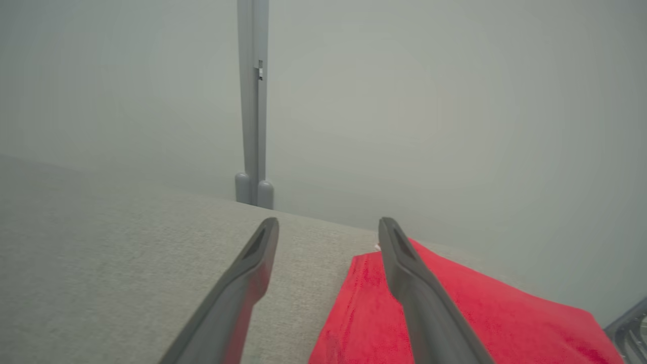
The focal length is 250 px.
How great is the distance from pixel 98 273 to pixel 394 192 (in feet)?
1.646

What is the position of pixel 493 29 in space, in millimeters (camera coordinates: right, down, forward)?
(272, -274, 380)

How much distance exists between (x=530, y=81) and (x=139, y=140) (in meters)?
0.854

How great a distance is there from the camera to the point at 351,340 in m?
0.190

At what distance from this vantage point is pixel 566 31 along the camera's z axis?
1.172 ft

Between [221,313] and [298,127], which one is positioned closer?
[221,313]

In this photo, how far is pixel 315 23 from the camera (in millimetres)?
429

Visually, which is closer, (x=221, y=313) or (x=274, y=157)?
(x=221, y=313)

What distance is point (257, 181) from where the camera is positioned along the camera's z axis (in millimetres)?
624

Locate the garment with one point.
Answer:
(480,313)

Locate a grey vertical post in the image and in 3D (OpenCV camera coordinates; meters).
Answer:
(252, 100), at (-0.147, -0.218, 0.533)

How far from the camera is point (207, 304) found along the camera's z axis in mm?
67

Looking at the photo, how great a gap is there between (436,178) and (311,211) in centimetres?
29.7

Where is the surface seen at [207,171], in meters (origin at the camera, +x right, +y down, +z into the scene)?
(-0.294, -0.079, 0.642)

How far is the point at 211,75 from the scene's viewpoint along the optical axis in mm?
520

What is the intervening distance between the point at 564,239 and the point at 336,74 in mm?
600

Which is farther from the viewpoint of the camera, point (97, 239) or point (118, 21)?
point (118, 21)

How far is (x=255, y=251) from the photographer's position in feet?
0.291

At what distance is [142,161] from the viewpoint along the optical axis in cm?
66.6
